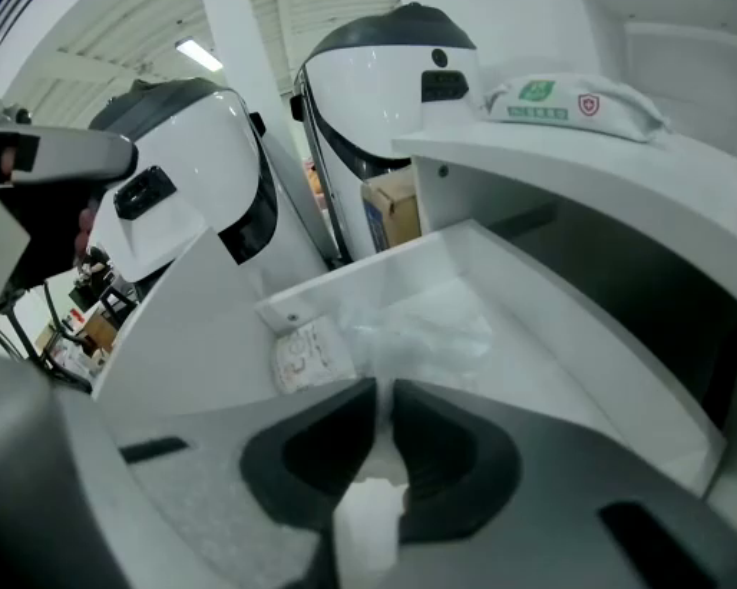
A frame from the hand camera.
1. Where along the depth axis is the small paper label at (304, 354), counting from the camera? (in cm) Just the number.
23.5
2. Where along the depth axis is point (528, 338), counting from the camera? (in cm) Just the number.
20.1
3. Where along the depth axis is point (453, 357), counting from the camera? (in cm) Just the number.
21.9
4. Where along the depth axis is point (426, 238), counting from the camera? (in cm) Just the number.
25.6
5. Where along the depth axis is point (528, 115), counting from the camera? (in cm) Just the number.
13.7
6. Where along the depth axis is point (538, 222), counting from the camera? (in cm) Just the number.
30.9
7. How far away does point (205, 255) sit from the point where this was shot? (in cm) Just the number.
18.3
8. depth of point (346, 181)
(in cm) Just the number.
59.2
